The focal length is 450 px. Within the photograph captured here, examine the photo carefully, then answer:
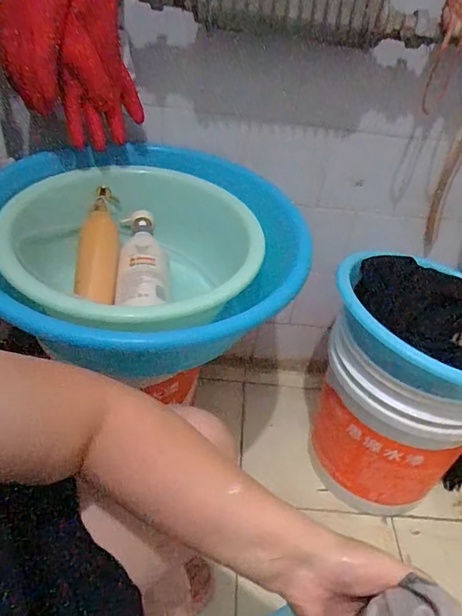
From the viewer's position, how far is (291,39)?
64.0 cm

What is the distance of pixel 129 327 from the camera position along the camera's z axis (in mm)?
515

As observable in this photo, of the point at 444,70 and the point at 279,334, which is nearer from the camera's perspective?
the point at 444,70

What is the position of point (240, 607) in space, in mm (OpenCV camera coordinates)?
(17, 500, 763)

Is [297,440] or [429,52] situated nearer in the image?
[429,52]

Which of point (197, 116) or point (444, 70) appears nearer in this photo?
point (444, 70)

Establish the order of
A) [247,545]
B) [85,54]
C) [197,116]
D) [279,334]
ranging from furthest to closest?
[279,334], [197,116], [85,54], [247,545]

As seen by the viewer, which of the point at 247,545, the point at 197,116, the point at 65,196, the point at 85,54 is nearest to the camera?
the point at 247,545

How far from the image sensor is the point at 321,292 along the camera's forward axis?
3.318 feet

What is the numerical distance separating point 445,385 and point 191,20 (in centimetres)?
62.1

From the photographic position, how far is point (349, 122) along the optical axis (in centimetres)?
75.8

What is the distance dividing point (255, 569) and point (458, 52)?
2.315 feet

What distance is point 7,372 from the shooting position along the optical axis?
1.123 feet

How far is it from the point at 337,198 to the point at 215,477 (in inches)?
25.24

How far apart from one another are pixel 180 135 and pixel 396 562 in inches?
28.86

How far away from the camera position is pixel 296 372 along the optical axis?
1090 millimetres

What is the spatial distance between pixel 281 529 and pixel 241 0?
591 mm

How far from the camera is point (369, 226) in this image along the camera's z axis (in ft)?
2.96

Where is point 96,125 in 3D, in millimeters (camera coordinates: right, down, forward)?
(-221, -301, 739)

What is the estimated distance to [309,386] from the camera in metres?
1.08

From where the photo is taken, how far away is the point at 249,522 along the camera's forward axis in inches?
13.65

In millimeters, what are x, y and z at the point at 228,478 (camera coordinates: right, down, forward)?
(-1, 135, 360)

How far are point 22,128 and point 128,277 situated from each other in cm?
36.0
